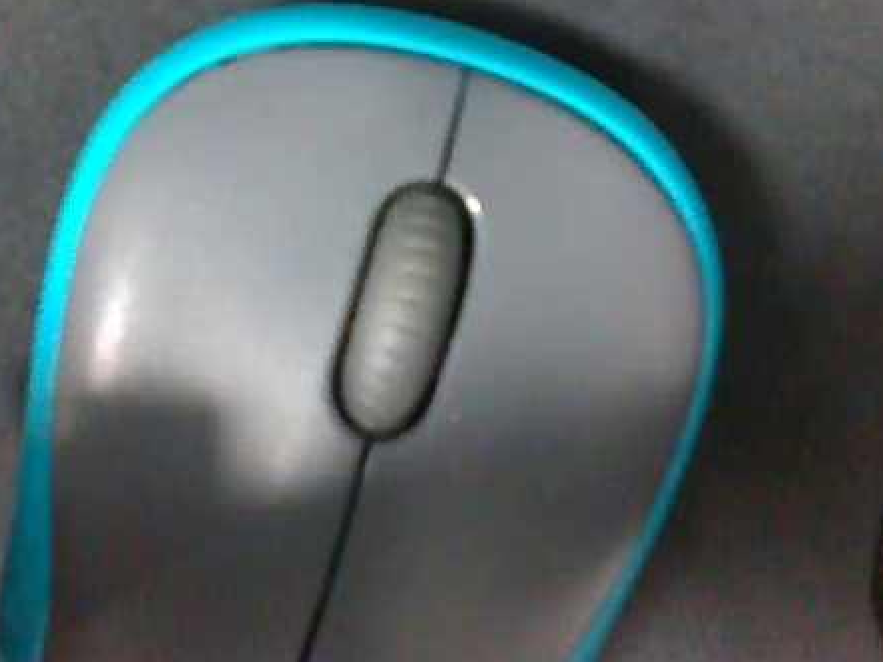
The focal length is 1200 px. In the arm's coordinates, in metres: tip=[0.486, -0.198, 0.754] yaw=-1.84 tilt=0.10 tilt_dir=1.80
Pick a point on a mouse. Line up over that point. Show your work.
Mouse: at (376, 350)
Going straight down, the gripper lands at: (407, 533)
Offset right in the picture ~ -0.002 m
Offset up in the picture ~ 0.029 m
Picture right, in the arm's axes = (cos(yaw), sin(yaw)) = (cos(-1.84), sin(-1.84)) = (-0.266, -0.964)
Picture up, in the arm's axes = (-sin(yaw), cos(yaw)) = (0.964, -0.266)
Move = offset right * picture right + offset up * picture up = -0.002 * (-0.266, -0.964) + 0.029 * (0.964, -0.266) = (0.028, -0.006) m
Goal = tip + move = (0.486, -0.198) + (0.028, -0.006) = (0.514, -0.204) m
Distance to move = sqrt(0.028**2 + (-0.006)**2) = 0.029 m
Lined up before moving (within 0.02 m)? 0.029 >= 0.02, so no
